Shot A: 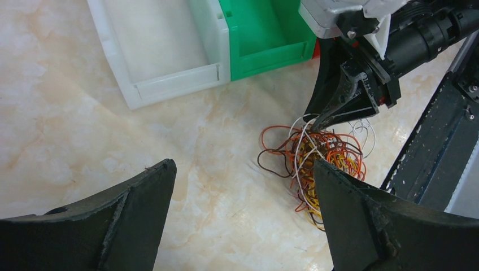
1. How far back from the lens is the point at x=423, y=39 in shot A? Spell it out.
twenty-one centimetres
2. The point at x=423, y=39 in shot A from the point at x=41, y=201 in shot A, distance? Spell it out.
forty-one centimetres
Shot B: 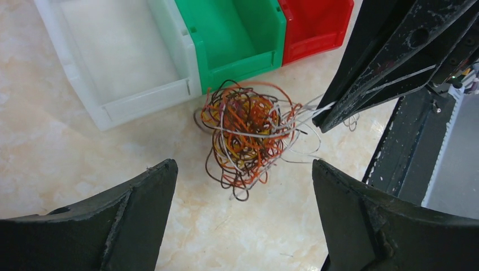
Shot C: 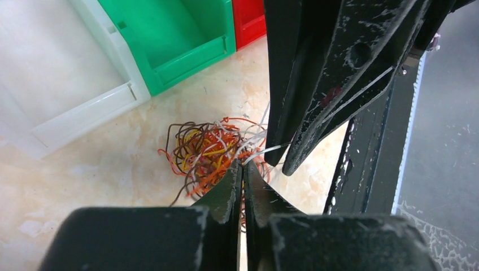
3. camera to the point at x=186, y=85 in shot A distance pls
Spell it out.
twenty-eight centimetres
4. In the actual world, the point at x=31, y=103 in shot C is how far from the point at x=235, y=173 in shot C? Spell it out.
twenty-five centimetres
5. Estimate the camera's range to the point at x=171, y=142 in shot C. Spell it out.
twenty-nine centimetres
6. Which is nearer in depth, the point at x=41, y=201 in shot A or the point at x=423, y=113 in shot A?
the point at x=41, y=201 in shot A
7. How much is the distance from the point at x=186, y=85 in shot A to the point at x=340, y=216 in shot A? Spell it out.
twenty-two centimetres
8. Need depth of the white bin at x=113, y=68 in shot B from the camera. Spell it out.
thirty centimetres
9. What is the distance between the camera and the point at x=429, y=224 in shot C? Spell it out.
forty-two centimetres
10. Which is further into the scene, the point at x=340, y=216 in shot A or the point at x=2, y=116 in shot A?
the point at x=2, y=116 in shot A
